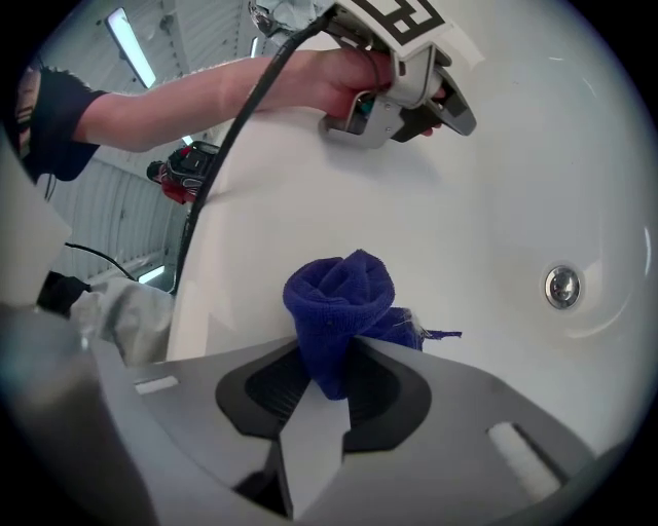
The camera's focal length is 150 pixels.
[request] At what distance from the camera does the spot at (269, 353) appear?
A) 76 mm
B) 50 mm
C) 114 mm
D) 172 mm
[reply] A
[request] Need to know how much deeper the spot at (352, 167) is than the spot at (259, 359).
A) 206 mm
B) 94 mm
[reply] B
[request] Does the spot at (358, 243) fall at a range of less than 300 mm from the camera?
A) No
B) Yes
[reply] B
